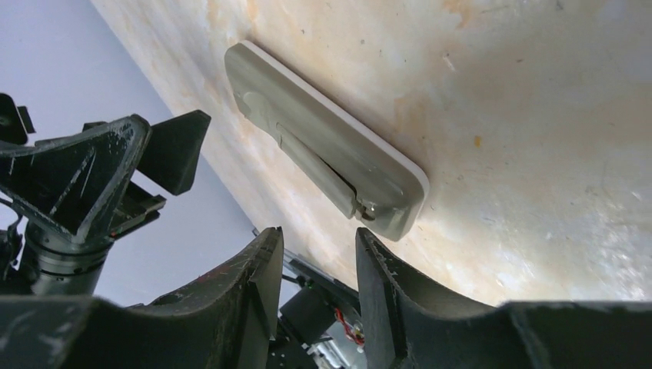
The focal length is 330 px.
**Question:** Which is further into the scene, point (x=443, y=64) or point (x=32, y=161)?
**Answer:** point (x=32, y=161)

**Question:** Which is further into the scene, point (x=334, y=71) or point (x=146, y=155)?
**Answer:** point (x=146, y=155)

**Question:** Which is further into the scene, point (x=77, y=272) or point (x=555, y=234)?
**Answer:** point (x=77, y=272)

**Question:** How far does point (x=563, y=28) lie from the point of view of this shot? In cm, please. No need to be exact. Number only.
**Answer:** 7

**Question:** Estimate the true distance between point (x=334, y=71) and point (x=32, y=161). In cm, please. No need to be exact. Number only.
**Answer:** 20

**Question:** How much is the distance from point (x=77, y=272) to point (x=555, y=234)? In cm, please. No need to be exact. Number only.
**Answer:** 32

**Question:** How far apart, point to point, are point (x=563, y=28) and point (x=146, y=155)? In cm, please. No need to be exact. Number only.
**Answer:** 28

